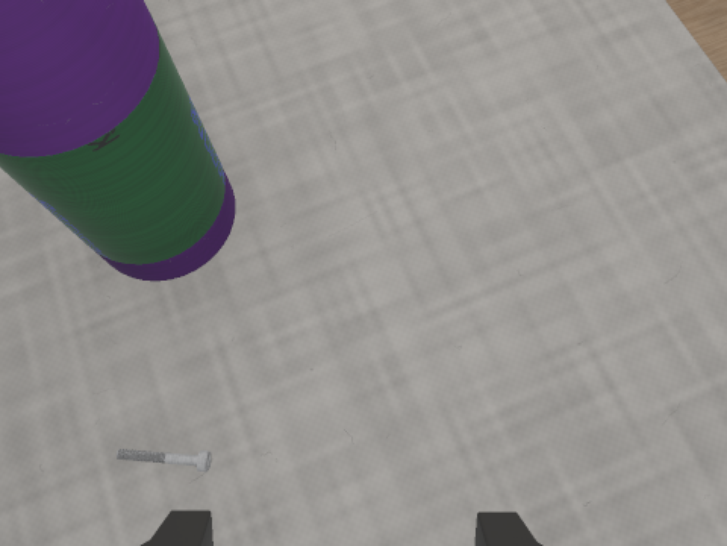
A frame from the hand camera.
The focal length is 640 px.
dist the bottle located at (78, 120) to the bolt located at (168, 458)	9.7 cm.
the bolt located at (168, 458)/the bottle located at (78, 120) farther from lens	The bolt.
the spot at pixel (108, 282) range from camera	20.0 cm.
